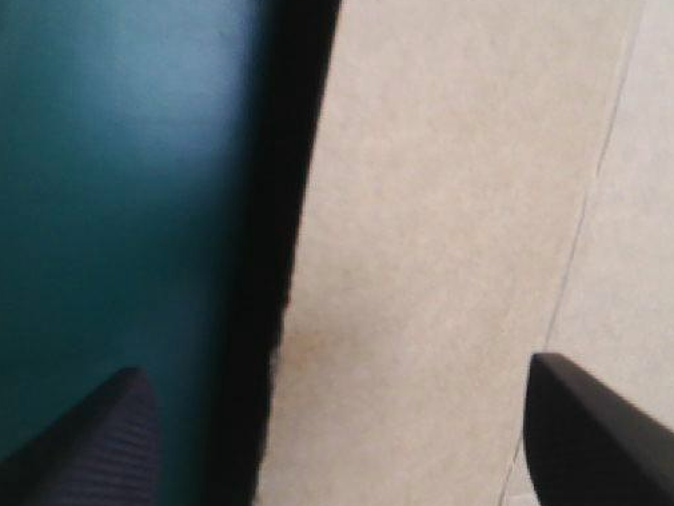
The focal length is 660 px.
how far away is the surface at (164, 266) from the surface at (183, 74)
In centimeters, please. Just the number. 4.4
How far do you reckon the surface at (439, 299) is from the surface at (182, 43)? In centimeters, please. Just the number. 8.5
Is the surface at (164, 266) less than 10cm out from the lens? no
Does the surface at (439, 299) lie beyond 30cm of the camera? no
